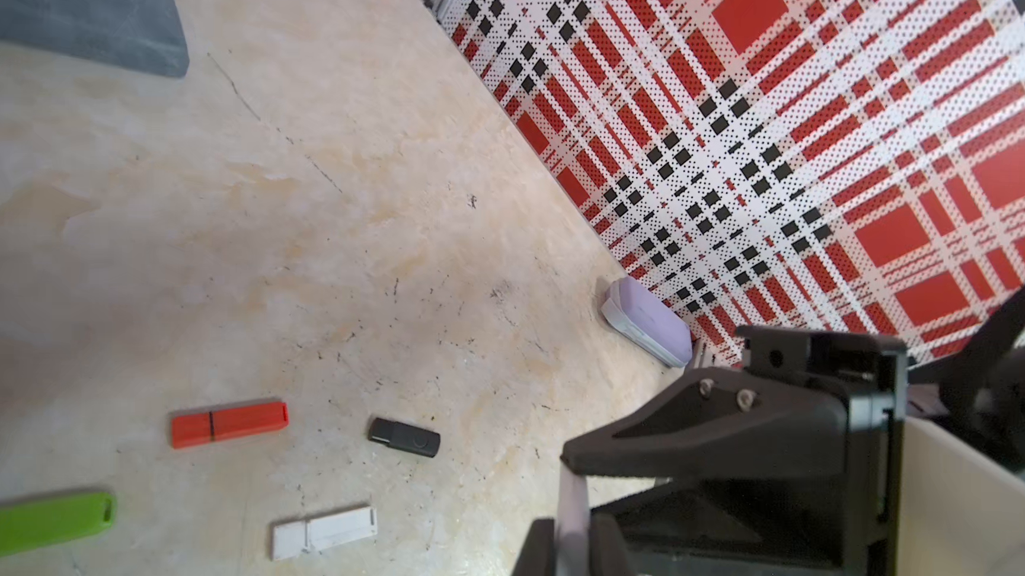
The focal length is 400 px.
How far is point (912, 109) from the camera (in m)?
0.52
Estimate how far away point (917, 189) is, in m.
0.55
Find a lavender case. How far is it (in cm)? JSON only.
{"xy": [648, 322], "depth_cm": 58.4}
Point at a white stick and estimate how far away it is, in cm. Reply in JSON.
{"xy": [325, 531], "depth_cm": 25.8}
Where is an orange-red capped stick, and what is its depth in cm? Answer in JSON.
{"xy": [229, 423], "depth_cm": 24.6}
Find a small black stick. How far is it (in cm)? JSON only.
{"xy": [405, 438], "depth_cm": 31.3}
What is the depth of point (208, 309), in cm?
26.9
